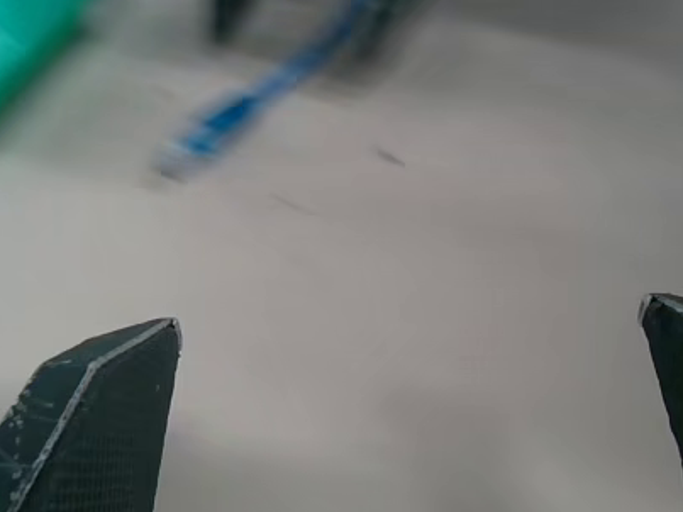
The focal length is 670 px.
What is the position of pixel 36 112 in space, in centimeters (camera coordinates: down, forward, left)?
(-5.1, 24.3, 10.9)

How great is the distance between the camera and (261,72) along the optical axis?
0.812 ft

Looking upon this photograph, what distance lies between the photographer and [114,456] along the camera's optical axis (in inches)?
2.87

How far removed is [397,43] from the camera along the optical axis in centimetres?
25.2

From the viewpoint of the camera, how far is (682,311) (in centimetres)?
8.7

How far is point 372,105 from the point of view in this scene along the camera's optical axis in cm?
23.1

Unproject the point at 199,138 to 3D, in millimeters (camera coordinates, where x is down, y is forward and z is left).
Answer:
(-39, 228, 48)

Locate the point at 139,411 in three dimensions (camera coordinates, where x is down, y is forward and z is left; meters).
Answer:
(0.019, 0.083, 0.025)

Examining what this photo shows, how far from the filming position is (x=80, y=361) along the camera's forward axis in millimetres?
74

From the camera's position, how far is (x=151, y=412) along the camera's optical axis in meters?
0.087

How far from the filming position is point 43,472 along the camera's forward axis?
60 millimetres

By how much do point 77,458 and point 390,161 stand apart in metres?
0.163

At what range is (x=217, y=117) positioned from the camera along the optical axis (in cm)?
23.3
